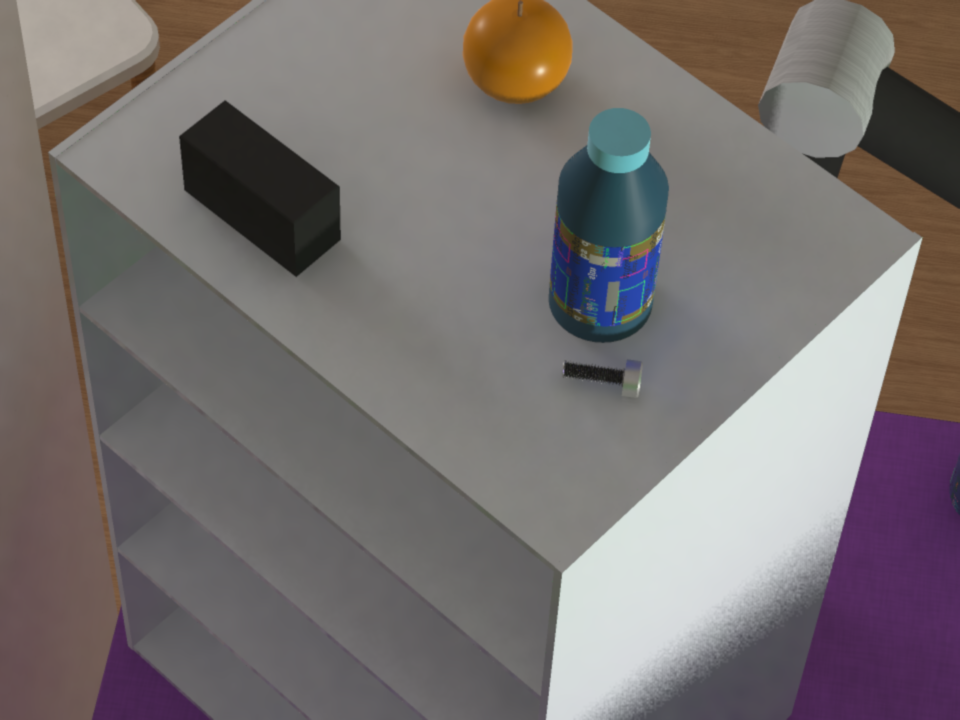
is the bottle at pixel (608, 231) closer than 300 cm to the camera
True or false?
true
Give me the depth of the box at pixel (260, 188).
140 cm
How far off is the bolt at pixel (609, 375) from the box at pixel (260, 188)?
20 cm
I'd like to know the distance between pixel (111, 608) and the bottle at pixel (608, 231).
128 cm
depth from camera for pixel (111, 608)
251 cm
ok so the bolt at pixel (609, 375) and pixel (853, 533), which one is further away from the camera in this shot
pixel (853, 533)
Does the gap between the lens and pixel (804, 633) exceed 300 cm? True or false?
false
